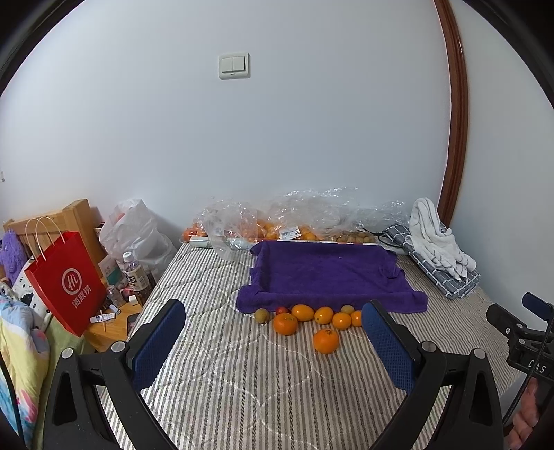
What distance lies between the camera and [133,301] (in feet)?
1.865

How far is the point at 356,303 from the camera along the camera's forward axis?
37.7 centimetres

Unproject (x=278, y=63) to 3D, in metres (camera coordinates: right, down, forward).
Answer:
(0.010, -0.506, 0.458)

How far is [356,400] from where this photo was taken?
0.725ft

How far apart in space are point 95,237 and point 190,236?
1.527 ft

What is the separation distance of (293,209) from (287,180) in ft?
0.309

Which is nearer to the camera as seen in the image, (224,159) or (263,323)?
(263,323)

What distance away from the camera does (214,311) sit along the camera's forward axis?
381 millimetres

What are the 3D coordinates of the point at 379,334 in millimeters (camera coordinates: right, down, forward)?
(50, 46, 86)

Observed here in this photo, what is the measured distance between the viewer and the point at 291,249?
549 mm

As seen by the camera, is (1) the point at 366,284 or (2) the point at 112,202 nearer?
(1) the point at 366,284

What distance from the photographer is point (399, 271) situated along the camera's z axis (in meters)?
0.439

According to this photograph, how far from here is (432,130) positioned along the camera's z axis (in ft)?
1.764

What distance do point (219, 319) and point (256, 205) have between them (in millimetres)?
398

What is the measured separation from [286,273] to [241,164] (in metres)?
0.353

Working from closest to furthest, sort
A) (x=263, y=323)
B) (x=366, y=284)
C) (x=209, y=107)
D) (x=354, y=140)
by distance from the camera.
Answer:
(x=263, y=323) < (x=366, y=284) < (x=209, y=107) < (x=354, y=140)

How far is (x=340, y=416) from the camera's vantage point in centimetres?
20.1

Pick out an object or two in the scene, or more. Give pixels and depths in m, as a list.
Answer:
- grey-striped quilted mattress (242,381): 0.255 m
